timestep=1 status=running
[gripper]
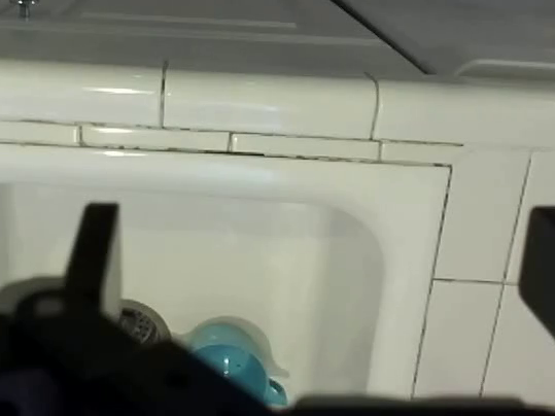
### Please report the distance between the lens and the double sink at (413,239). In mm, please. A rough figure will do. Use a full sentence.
By my estimate, the double sink at (413,239) is 611 mm from the camera.

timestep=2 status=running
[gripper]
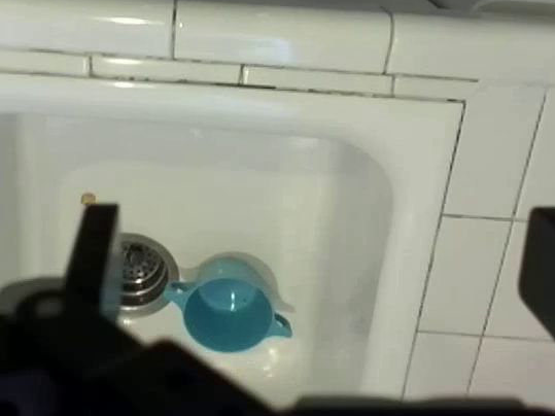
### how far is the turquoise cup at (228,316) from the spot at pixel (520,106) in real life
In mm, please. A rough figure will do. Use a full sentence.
As the crow flies, the spot at pixel (520,106) to the turquoise cup at (228,316) is 409 mm.

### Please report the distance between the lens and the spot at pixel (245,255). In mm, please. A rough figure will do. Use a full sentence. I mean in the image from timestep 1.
Relative to the camera, the spot at pixel (245,255) sits at a depth of 812 mm.

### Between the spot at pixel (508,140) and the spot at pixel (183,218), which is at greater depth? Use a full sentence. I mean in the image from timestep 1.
Of the spot at pixel (508,140) and the spot at pixel (183,218), the camera is farther from the spot at pixel (183,218).

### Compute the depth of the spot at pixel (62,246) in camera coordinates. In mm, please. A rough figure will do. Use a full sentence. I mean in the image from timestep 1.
The camera sees the spot at pixel (62,246) at a depth of 793 mm.

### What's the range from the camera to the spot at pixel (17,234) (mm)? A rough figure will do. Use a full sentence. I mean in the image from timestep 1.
The camera depth at the spot at pixel (17,234) is 786 mm.

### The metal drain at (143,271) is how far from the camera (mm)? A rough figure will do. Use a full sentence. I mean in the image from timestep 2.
Measured from the camera, the metal drain at (143,271) is 848 mm away.

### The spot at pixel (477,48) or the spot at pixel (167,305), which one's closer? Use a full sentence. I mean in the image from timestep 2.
The nearer to the camera, of the spot at pixel (167,305) and the spot at pixel (477,48), is the spot at pixel (477,48).

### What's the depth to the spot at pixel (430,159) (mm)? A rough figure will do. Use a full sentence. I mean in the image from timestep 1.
By my estimate, the spot at pixel (430,159) is 584 mm from the camera.

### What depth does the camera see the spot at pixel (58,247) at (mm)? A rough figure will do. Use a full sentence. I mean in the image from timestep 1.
The spot at pixel (58,247) has a depth from the camera of 794 mm.

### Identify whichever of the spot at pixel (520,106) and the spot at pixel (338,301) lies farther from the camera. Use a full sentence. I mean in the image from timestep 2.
Ranking the spot at pixel (520,106) and the spot at pixel (338,301) by depth, the farther comes out as the spot at pixel (338,301).

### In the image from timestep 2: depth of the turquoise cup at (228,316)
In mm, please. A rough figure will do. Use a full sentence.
The distance between the lens and the turquoise cup at (228,316) is 856 mm.

